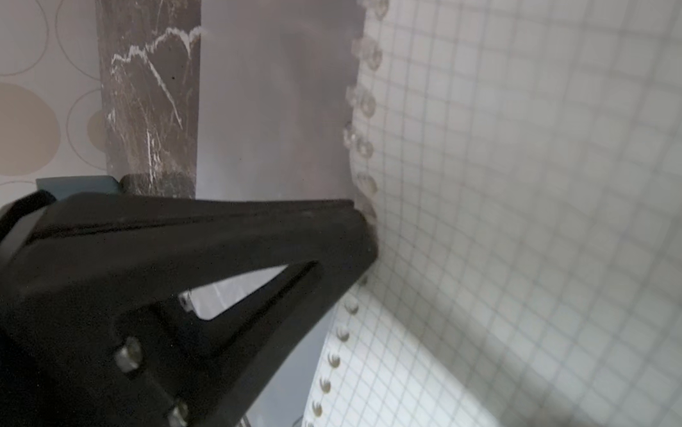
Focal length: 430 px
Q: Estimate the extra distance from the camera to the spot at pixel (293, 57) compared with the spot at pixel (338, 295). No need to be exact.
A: approx. 0.03 m
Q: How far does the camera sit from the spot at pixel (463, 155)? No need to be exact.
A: approx. 0.09 m
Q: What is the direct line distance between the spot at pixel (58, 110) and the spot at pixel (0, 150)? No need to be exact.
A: approx. 0.08 m
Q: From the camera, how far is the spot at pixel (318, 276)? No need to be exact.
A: approx. 0.11 m
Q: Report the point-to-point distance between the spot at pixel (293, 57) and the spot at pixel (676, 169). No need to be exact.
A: approx. 0.12 m
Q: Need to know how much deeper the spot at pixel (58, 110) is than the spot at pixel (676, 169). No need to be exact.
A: approx. 0.48 m
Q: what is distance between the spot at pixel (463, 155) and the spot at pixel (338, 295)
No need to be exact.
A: approx. 0.05 m
